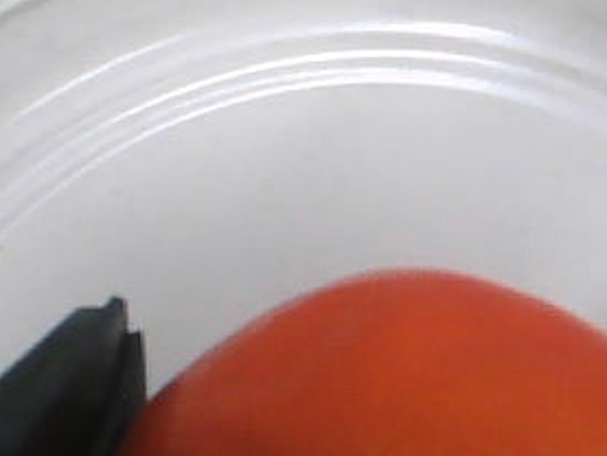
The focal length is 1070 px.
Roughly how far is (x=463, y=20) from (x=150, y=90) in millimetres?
56

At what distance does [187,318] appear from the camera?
0.575 feet

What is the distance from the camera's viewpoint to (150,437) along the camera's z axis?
10.4 cm

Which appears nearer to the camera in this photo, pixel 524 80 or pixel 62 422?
pixel 62 422

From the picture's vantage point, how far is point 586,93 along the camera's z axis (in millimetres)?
185

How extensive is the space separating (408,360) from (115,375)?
34mm

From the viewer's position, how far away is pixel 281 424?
0.094 metres

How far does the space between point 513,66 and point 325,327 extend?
0.325 feet

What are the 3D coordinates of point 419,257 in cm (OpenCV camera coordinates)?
(1.9, 0.5, 18.0)

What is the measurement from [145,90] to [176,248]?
1.08 inches

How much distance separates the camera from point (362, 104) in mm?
189

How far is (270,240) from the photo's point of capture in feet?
0.596

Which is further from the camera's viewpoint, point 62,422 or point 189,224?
point 189,224

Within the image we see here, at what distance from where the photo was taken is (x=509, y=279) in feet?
0.586

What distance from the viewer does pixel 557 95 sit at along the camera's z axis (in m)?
0.186

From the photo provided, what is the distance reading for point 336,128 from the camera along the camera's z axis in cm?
18.8

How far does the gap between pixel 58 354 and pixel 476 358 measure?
39 millimetres

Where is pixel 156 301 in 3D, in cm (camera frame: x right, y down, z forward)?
(-2.3, 1.1, 17.6)

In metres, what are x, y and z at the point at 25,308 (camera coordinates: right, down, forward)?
(-0.042, 0.012, 0.173)

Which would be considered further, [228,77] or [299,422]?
[228,77]
